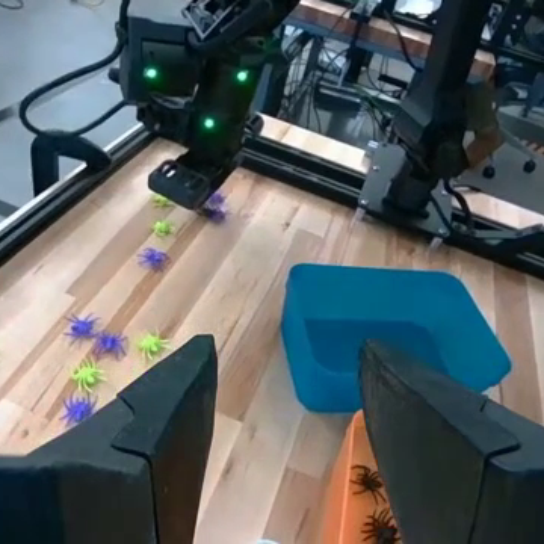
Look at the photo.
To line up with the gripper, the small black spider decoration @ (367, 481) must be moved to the left in this image.
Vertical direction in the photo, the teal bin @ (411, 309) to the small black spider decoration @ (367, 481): down.
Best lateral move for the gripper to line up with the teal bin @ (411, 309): right.
